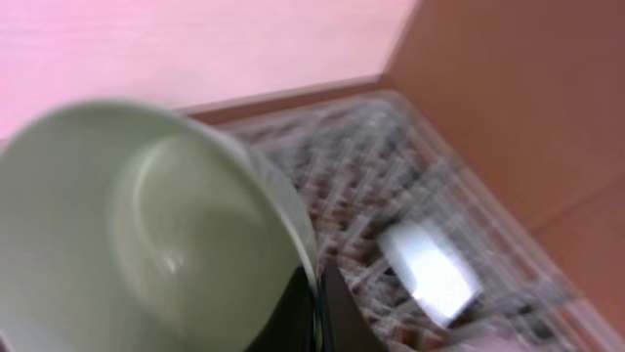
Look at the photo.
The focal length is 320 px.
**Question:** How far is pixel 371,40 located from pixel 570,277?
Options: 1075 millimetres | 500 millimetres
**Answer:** 500 millimetres

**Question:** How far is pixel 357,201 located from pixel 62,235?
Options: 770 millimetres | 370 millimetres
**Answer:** 370 millimetres

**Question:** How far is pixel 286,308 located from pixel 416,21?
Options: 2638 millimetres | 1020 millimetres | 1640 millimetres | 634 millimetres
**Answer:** 634 millimetres

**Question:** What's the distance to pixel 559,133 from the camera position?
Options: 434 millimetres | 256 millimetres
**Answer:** 434 millimetres

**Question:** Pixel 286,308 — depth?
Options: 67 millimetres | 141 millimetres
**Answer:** 67 millimetres

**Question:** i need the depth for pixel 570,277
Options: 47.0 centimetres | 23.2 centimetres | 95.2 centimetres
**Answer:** 47.0 centimetres

